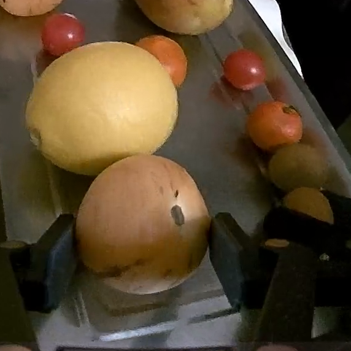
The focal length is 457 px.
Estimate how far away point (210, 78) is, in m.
0.278
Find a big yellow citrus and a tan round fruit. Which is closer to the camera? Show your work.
Big yellow citrus: pixel (103, 109), depth ≈ 16.6 cm
Tan round fruit: pixel (143, 224), depth ≈ 13.4 cm
Depths: 13.4 < 16.6
Answer: tan round fruit
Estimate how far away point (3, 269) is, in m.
0.090
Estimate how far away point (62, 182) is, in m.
0.195
